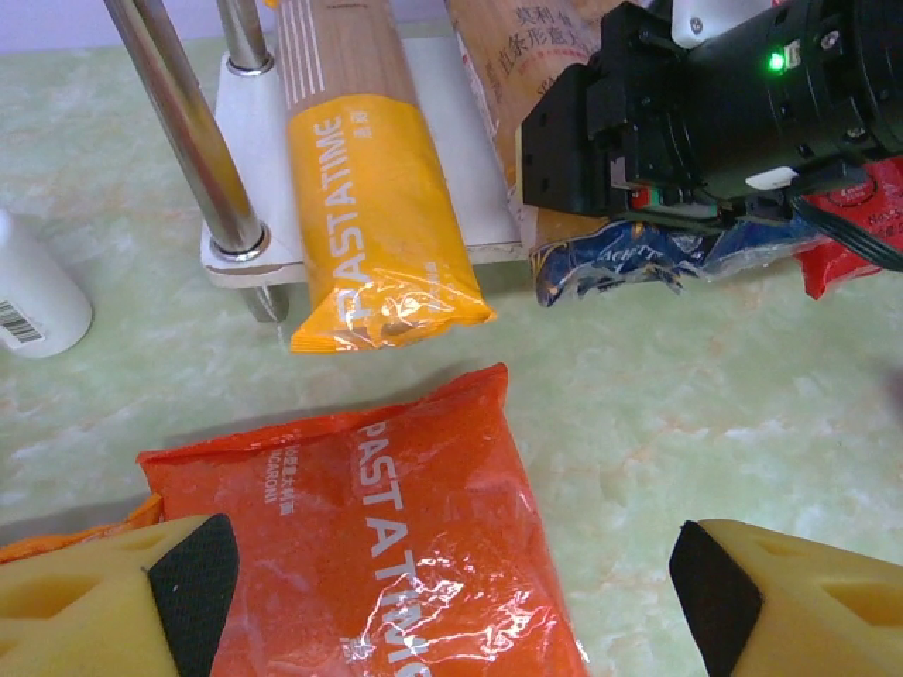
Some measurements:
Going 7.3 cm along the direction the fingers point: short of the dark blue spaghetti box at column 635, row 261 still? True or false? true
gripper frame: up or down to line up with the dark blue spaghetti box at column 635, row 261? down
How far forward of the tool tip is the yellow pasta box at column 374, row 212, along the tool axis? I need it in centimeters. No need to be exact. approximately 19 cm
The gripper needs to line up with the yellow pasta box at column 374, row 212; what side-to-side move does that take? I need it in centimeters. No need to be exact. 4 cm to the left
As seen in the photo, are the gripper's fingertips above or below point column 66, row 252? below
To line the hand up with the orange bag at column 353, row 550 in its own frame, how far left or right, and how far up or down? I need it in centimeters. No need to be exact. 4 cm to the left, 11 cm down
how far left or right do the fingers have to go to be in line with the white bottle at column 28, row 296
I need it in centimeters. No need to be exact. 23 cm to the left
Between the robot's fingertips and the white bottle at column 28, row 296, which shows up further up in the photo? the white bottle at column 28, row 296
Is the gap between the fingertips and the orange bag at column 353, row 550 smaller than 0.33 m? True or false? true
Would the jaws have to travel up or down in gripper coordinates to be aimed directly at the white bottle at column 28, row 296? down
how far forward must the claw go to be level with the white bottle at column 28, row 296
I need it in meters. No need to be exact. approximately 0.19 m
